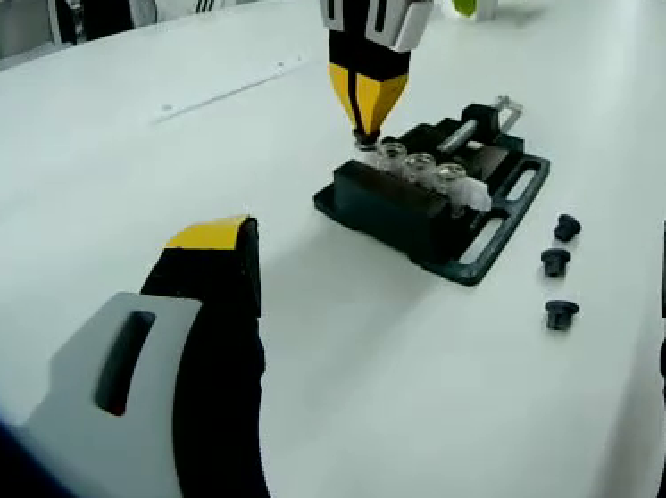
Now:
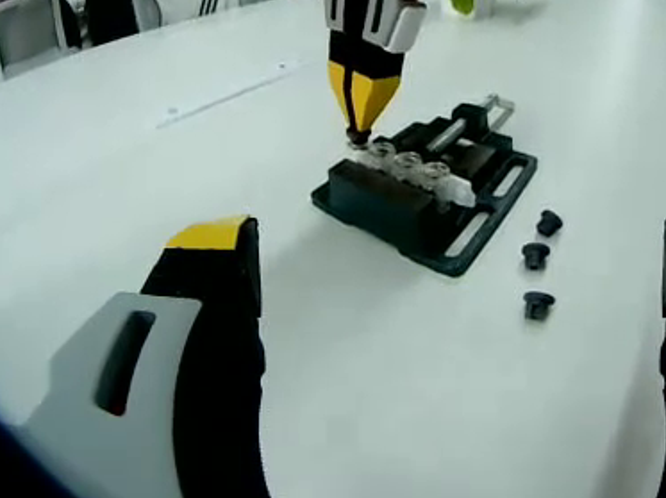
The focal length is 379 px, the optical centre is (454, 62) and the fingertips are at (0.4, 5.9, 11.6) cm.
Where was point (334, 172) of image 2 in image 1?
[340, 173]
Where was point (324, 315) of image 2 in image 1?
[328, 325]
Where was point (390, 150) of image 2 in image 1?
[400, 151]
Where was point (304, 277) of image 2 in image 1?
[307, 281]
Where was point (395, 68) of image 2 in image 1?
[402, 68]
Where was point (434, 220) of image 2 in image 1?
[447, 225]
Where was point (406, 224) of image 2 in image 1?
[417, 228]
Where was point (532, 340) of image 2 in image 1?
[552, 350]
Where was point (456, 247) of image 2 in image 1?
[470, 253]
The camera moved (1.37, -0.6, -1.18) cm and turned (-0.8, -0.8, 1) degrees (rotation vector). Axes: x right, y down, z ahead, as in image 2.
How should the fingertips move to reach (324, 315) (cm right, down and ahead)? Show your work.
In image 1: (328, 325)
Lens distortion: too large to triangulate
Depth by eye ≈ 17.8 cm
Right of the camera ≈ -7.7 cm
Down from the camera ≈ 15.0 cm
Offset = (right, down, depth) − fingertips = (-7.7, 15.0, 17.8) − (0.4, 5.9, 11.6) = (-8.1, 9.1, 6.2) cm
Would the fingertips close on that exact spot? no
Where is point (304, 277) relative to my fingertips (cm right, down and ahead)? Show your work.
In image 1: (307, 281)
Lens distortion: too large to triangulate
Depth by eye ≈ 20.4 cm
Right of the camera ≈ -9.8 cm
Down from the camera ≈ 14.0 cm
Offset = (right, down, depth) − fingertips = (-9.8, 14.0, 20.4) − (0.4, 5.9, 11.6) = (-10.2, 8.1, 8.8) cm
Would the fingertips close on that exact spot? no
